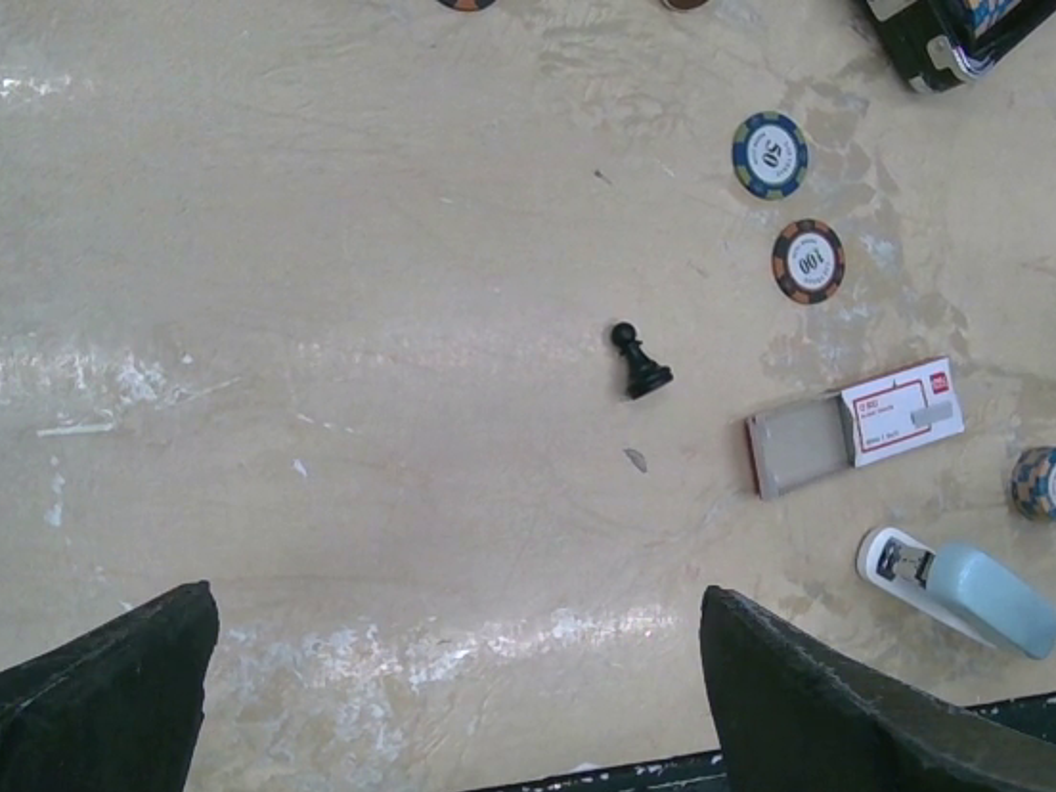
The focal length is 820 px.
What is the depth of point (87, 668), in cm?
10.0
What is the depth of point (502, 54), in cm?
33.9
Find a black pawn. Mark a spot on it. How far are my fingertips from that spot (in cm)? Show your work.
Where the fingertips would meet: at (458, 601), depth ≈ 14.8 cm
Black pawn: at (649, 374), depth ≈ 35.3 cm
Forward = object depth - fingertip depth = 35.3 - 14.8 = 20.5 cm
Right of the fingertips ≈ 7.1 cm
Down from the fingertips ≈ -6.4 cm
Total distance = √(forward² + right² + down²) = √(20.5² + 7.1² + (-6.4)²) = 22.6 cm
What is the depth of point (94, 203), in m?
0.297
